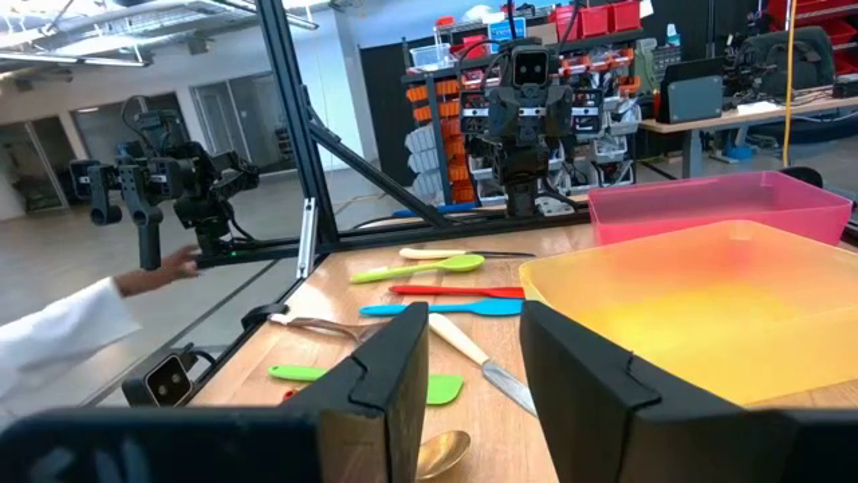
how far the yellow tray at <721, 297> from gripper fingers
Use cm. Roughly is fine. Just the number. 45
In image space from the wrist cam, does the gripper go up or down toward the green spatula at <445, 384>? down
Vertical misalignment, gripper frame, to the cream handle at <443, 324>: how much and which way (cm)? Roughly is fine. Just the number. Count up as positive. -19
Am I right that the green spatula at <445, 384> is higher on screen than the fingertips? no
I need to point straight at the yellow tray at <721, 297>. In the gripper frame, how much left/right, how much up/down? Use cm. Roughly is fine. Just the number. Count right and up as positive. 29, -15
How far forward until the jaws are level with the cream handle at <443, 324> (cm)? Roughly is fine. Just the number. 31
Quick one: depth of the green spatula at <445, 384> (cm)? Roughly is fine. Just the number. 39
